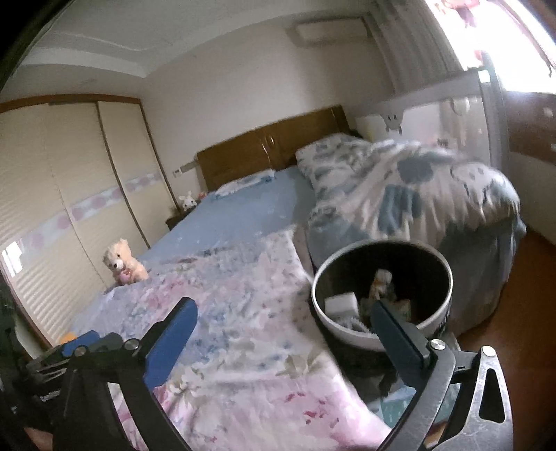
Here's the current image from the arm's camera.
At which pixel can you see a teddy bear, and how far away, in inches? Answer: (122, 262), 24.9 inches
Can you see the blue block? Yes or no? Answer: No
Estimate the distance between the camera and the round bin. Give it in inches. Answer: 12.0
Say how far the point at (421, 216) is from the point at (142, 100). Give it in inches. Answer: 129.8
